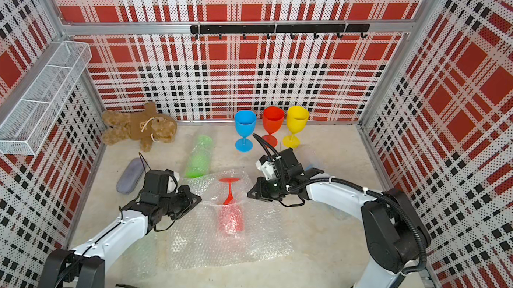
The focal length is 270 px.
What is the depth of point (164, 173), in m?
0.722
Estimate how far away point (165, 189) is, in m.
0.725
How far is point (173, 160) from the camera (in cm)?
111.0
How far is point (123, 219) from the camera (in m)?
0.582
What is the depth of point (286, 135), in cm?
118.2
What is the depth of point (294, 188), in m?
0.693
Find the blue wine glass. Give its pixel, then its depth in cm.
(243, 145), 114.6 cm
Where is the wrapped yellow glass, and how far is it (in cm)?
(295, 124), 105.3 cm
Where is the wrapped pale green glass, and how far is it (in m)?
(144, 252), 0.787 m
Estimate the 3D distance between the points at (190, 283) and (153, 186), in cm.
33.9
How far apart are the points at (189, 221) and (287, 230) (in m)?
0.318
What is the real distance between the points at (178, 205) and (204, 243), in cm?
17.0
